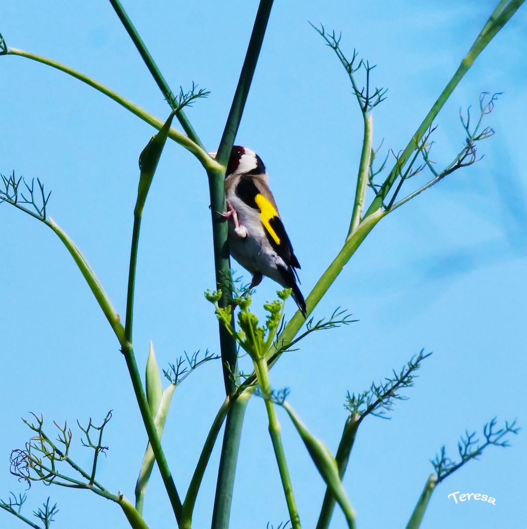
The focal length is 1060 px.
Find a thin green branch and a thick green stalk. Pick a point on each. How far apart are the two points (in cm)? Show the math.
Thin green branch: pixel (126, 105), depth ≈ 69.1 cm
Thick green stalk: pixel (223, 262), depth ≈ 68.2 cm
Offset across the image ≈ 12.1 cm
Depth offset = 69.1 - 68.2 = 0.9 cm
Total distance = √(offset across the image² + depth offset²) = √(12.1² + 0.9²) = 12.1 cm
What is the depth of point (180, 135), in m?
0.685
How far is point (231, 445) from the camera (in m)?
0.660
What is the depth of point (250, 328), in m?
0.621
